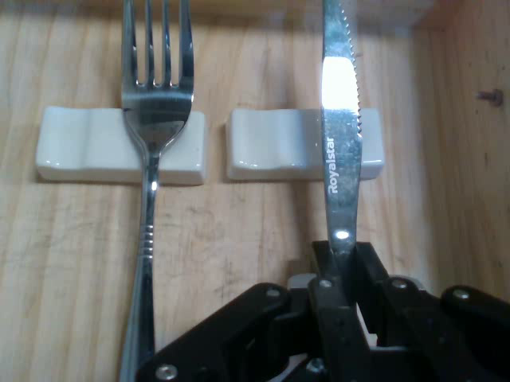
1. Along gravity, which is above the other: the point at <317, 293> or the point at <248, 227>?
The point at <317, 293>
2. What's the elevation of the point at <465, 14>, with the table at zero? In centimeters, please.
2.6 cm
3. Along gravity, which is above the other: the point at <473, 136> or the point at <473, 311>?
The point at <473, 311>
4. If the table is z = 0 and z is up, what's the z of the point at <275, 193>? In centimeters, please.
0.0 cm
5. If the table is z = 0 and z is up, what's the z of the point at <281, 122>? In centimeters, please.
1.5 cm
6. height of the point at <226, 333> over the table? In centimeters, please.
10.3 cm
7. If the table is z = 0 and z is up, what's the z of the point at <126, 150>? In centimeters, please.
1.6 cm
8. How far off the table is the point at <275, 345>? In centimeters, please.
8.7 cm
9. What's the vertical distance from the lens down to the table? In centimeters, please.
22.4 cm
